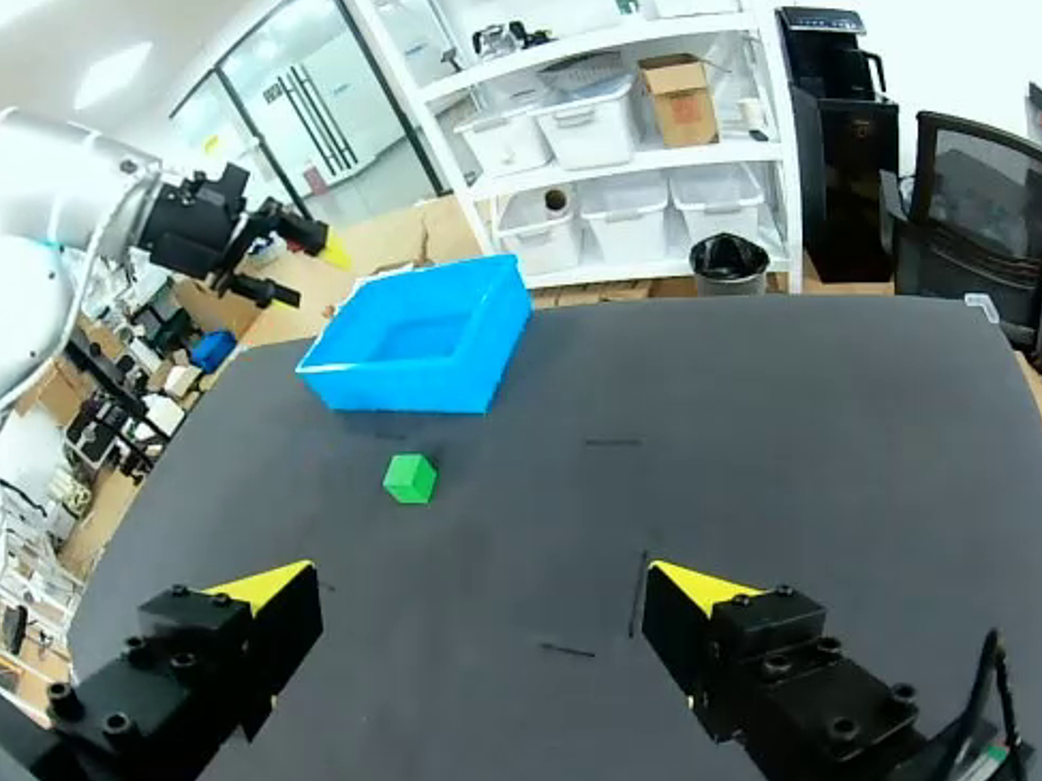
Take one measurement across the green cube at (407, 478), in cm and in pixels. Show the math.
Physical span ≈ 4.5 cm
Edges: (384, 478), (437, 478)
Span in pixels = 437 - 384 = 53 px
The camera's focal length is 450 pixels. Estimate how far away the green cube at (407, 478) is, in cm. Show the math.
Depth = focal length · physical span / span in pixels = 450 · 4.5 / 53 = 38.2 cm
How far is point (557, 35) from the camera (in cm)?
114.1
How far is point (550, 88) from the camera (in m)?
1.328
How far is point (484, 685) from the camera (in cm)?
24.9
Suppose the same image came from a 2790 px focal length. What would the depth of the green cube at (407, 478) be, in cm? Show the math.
Depth = focal length · physical span / span in pixels = 2790 · 4.5 / 53 = 236.9 cm
